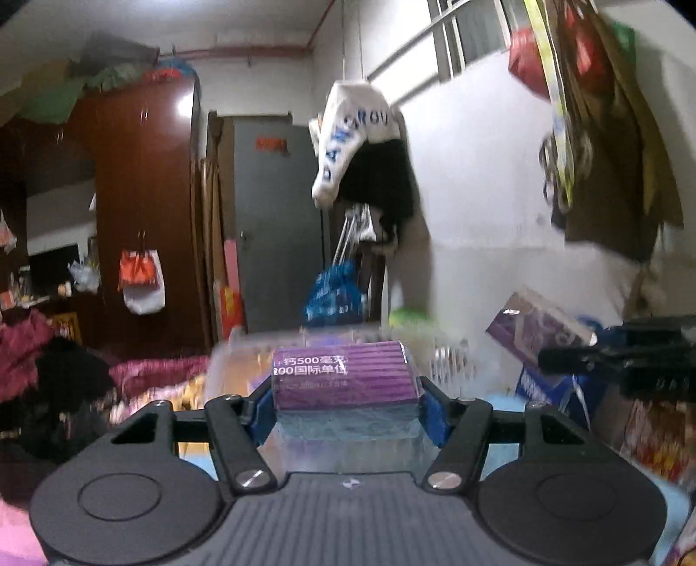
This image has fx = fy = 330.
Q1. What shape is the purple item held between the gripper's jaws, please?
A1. A rectangular box

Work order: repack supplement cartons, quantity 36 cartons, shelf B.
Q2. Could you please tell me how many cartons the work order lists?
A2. 36 cartons

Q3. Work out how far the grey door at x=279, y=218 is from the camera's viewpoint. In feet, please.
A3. 8.6 feet.

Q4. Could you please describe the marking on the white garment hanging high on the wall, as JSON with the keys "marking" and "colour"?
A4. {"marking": "large printed capital letters", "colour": "blue"}

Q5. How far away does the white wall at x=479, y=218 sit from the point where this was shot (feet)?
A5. 3.5 feet.

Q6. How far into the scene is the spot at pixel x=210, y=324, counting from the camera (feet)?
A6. 7.9 feet.

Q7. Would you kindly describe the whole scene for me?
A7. A black gripper holds a small package in front of a clear plastic container in a cluttered room. Behind it are a tall dark wooden cabinet piled with things on top, a closed door, and pale walls with clothes and bags hanging up. Fabrics are heaped on the left, and part of another black device is visible on the right.

